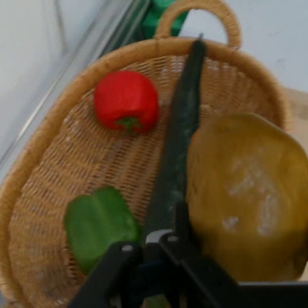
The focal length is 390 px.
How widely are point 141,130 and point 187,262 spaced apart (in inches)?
14.44

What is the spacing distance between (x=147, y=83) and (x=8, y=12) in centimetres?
21.9

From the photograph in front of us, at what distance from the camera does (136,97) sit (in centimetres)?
44.4

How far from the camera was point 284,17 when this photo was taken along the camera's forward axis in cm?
61.6

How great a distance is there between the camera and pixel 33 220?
419 millimetres

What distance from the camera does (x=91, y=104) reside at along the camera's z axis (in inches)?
18.99

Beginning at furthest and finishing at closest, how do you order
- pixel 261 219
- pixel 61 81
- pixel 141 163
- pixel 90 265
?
pixel 61 81 → pixel 141 163 → pixel 90 265 → pixel 261 219

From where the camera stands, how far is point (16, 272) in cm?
37.4

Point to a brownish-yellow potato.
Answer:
(249, 196)

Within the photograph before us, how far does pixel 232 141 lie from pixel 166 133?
0.259 meters

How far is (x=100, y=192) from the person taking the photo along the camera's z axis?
38.9 cm

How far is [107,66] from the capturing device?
484mm

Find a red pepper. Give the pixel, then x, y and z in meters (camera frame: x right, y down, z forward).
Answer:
(127, 100), at (-0.030, -0.060, 0.443)

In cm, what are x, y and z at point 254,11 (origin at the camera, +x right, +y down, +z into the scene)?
(16.5, -23.4, 63.7)

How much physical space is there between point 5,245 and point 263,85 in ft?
1.032

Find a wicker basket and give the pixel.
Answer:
(35, 172)

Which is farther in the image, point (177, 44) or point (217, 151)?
point (177, 44)

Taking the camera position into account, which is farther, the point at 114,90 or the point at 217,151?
the point at 114,90

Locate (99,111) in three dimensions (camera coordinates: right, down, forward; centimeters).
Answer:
(-6.3, -4.9, 45.7)

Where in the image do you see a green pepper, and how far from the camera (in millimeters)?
(99, 226), 361 millimeters

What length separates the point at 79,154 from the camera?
470mm
